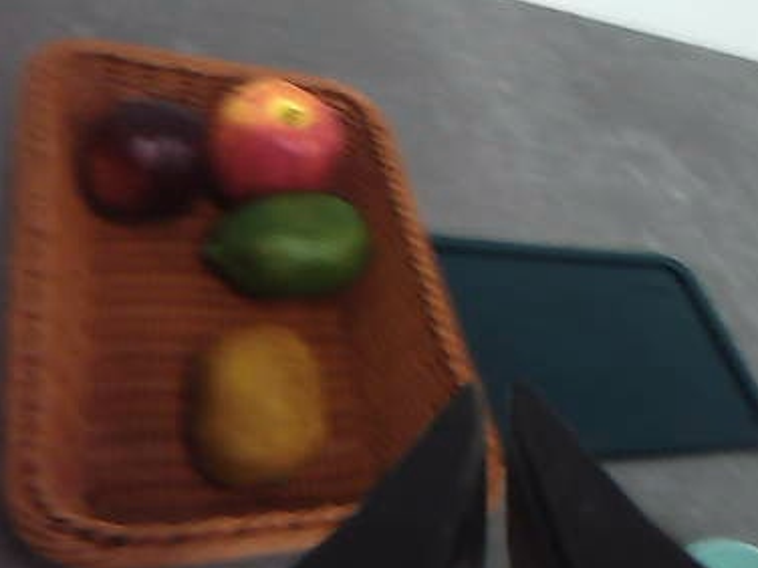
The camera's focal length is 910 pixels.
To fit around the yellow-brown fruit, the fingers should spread 5.8 cm.
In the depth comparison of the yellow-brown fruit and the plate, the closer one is the yellow-brown fruit.
